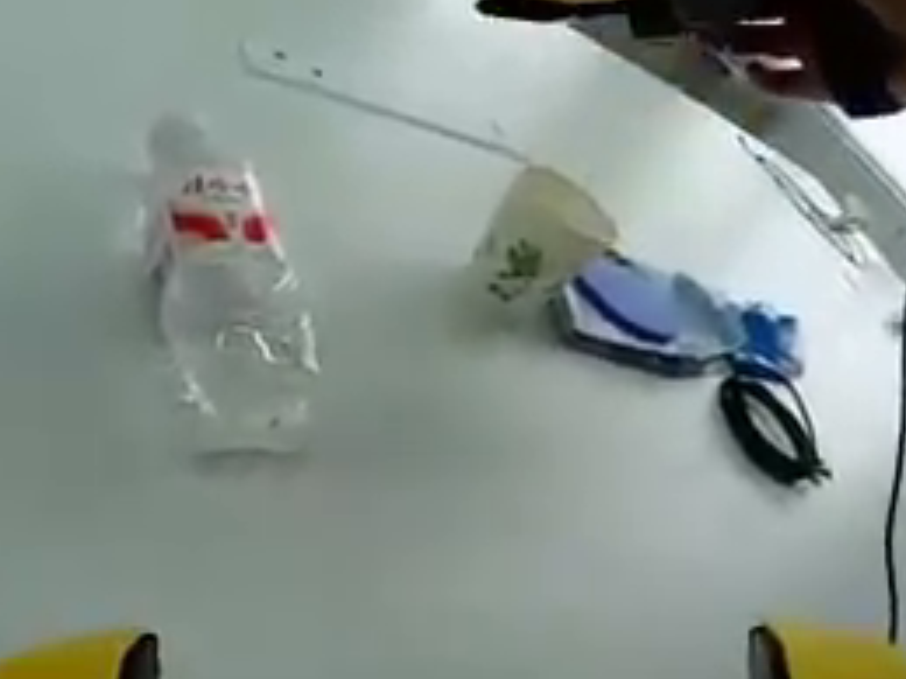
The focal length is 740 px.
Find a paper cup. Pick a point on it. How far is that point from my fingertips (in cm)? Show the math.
Where the fingertips would meet: at (439, 600), depth ≈ 12.4 cm
Paper cup: at (554, 232), depth ≈ 42.2 cm
Ahead = object depth − fingertip depth = 42.2 − 12.4 = 29.8 cm
Right of the fingertips ≈ 6.1 cm
Down from the fingertips ≈ -9.9 cm
Total distance = √(ahead² + right² + down²) = √(29.8² + 6.1² + (-9.9)²) = 32.0 cm
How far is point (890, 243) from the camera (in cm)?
224.8
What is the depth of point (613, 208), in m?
0.73
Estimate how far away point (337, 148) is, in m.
0.49
